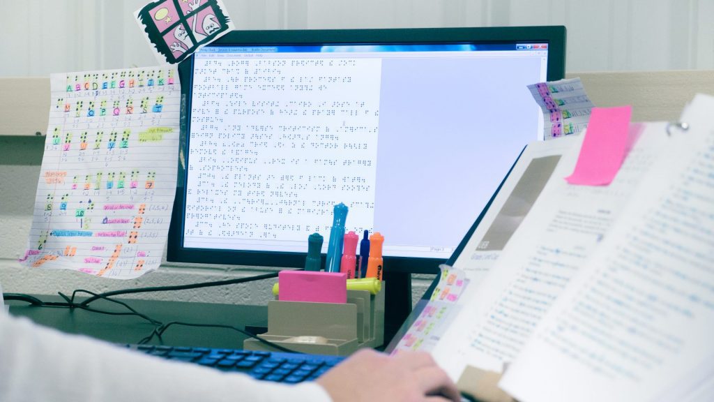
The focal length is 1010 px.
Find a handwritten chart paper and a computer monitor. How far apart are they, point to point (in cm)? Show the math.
Handwritten chart paper: at (107, 172), depth ≈ 136.4 cm
Computer monitor: at (353, 138), depth ≈ 128.7 cm
Offset across the image ≈ 33.4 cm
Depth offset = 136.4 − 128.7 = 7.7 cm
Straight-line distance = √(offset across the image² + depth offset²) = √(33.4² + 7.7²) = 34.3 cm
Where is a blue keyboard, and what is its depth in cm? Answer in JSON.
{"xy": [249, 362], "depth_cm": 100.0}
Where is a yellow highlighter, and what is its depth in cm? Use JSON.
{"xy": [353, 285], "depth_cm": 117.2}
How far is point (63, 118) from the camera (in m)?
1.402
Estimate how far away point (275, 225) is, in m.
1.300
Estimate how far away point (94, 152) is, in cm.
137.6
